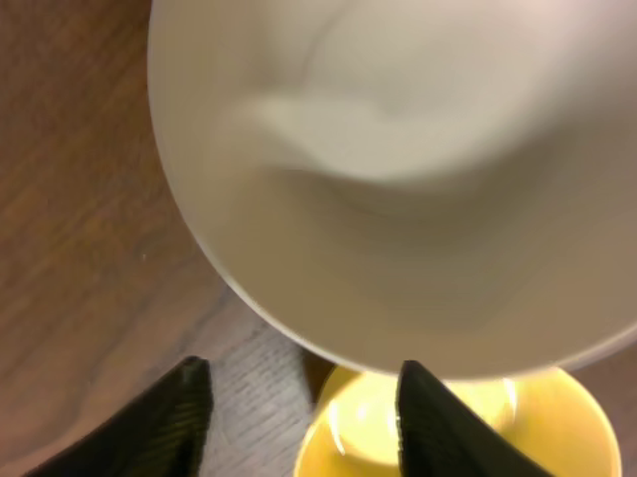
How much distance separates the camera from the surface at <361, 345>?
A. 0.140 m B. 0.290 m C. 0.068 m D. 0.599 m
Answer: A
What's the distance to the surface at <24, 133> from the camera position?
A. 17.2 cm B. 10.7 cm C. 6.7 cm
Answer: A
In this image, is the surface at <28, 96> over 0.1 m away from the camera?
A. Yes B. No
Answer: A
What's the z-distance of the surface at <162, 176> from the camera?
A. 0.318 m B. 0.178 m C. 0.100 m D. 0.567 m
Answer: B
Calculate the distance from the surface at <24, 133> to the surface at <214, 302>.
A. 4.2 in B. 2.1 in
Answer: A
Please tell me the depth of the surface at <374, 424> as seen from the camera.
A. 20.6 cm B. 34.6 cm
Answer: A
